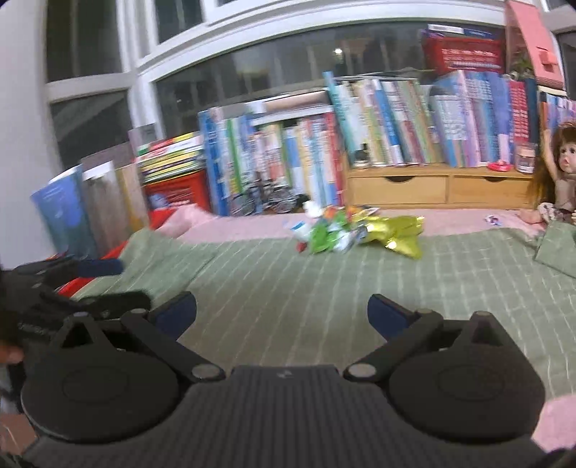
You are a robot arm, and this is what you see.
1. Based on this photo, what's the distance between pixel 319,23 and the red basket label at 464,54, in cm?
41
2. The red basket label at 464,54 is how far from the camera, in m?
0.41
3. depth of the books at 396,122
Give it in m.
0.56
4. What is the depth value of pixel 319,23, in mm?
590
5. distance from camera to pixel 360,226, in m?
0.39
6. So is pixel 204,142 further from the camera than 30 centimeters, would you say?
Yes.
